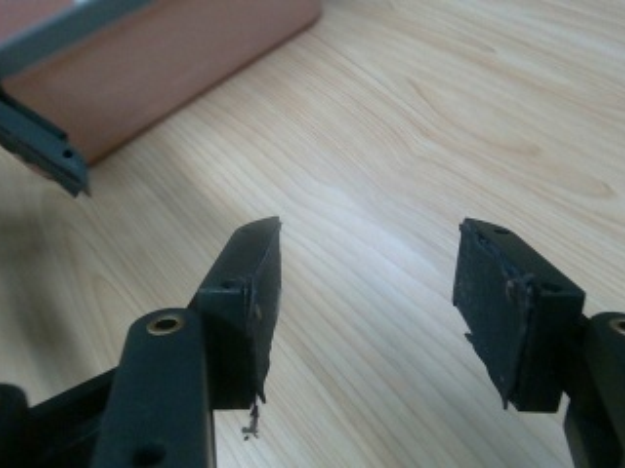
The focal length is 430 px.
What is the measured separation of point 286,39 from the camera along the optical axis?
0.327 m

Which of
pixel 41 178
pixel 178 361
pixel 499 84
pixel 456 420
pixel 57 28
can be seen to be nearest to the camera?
pixel 178 361

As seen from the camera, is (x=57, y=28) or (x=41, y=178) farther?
(x=41, y=178)

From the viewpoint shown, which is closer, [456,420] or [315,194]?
[456,420]

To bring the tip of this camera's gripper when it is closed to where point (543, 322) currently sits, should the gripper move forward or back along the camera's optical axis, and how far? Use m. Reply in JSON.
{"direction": "back", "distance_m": 0.043}

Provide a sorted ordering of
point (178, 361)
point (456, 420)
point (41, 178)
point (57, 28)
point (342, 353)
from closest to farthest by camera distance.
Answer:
point (178, 361) < point (456, 420) < point (342, 353) < point (57, 28) < point (41, 178)

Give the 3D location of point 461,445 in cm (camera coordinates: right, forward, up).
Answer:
(5.7, 16.0, -8.1)

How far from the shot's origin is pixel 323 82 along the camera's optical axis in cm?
29.2

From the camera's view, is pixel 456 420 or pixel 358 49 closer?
pixel 456 420

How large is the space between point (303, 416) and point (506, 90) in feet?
0.729

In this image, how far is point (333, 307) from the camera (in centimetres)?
20.1

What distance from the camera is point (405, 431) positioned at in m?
0.166

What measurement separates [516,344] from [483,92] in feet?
0.749

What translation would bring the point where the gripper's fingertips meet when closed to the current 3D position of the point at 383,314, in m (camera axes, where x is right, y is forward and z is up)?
(0.020, 0.082, -0.031)

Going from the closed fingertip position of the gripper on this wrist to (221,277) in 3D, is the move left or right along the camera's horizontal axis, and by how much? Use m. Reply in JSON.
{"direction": "left", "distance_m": 0.029}

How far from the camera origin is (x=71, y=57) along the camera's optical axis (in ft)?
0.765

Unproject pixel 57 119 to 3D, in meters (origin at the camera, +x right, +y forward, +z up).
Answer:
(-0.148, 0.250, 0.066)

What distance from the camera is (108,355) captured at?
0.207m

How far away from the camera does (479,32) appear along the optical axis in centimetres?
29.5

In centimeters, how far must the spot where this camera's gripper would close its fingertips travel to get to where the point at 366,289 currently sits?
9.4

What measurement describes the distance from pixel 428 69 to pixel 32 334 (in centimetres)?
28.2

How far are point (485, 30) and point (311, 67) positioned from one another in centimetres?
12.6

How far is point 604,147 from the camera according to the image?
0.222m

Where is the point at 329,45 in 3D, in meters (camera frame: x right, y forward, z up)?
(0.013, 0.314, 0.140)

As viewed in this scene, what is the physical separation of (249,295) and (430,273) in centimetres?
14.3

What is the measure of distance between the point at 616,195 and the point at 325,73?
195mm

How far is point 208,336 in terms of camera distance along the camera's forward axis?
7.4 cm
